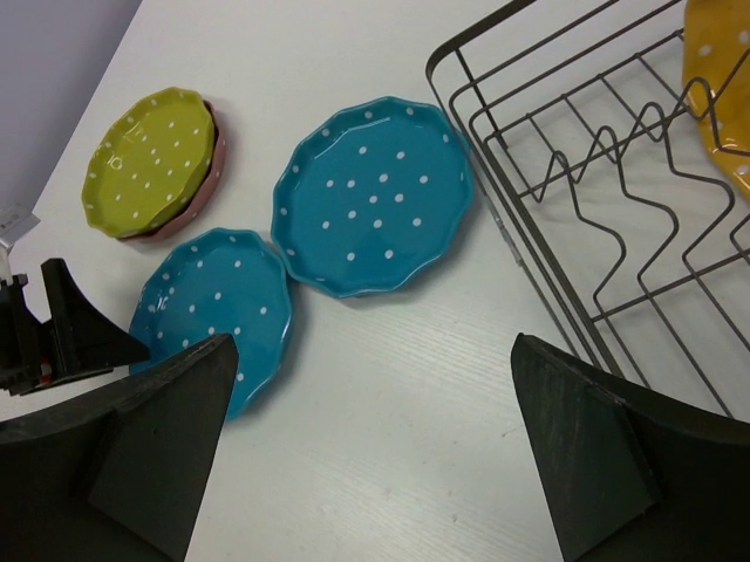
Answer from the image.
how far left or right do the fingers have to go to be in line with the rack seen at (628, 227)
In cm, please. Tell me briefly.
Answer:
18.8 cm to the right, roughly.
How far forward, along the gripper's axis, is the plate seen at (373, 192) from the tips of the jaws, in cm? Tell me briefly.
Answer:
Roughly 25.7 cm.
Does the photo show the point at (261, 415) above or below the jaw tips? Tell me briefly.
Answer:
In the photo, the point at (261, 415) is below the jaw tips.
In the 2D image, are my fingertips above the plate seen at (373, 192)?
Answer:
No.
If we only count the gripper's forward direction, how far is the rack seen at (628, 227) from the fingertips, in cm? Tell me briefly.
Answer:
Roughly 16.8 cm ahead of the tips.
